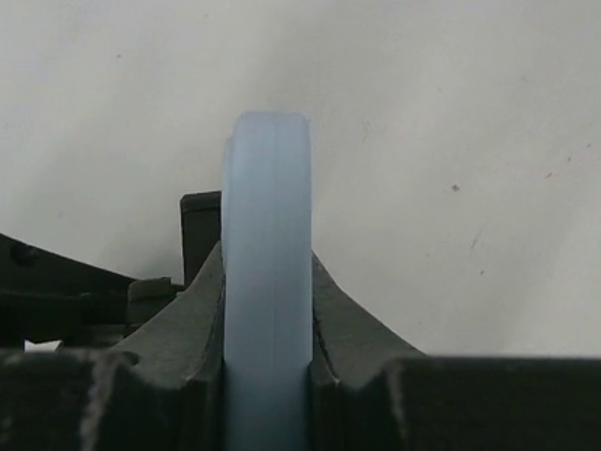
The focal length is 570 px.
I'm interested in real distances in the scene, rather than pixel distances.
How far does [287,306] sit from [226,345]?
1.0 centimetres

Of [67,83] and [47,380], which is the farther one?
[67,83]

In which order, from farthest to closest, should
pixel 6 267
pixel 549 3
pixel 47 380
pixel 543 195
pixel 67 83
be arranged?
1. pixel 67 83
2. pixel 549 3
3. pixel 543 195
4. pixel 6 267
5. pixel 47 380

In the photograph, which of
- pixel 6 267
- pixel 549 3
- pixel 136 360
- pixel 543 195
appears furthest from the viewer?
pixel 549 3

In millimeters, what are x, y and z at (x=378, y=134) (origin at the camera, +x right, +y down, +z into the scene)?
(51, -60, 371)

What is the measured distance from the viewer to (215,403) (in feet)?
0.24

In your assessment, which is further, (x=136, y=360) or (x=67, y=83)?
(x=67, y=83)

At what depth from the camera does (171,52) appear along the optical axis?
401mm

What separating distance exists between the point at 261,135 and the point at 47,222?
339 millimetres

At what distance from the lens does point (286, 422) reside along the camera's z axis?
3.11 inches

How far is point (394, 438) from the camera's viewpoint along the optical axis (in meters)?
0.04

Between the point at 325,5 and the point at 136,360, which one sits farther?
the point at 325,5

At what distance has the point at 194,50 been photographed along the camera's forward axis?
0.40 m

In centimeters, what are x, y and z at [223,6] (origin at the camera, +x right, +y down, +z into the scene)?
(-5.6, -16.1, 40.5)

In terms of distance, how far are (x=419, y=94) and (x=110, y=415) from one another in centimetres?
35.9

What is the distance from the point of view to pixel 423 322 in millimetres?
342

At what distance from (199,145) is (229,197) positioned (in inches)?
11.97

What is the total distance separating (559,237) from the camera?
0.34 meters

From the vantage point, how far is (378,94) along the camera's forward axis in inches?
14.82

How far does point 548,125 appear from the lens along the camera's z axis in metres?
0.36

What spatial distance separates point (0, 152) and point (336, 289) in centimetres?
37.4

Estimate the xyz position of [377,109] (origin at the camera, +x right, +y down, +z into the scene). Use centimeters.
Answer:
(5.1, -7.7, 37.5)

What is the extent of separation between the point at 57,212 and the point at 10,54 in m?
0.14
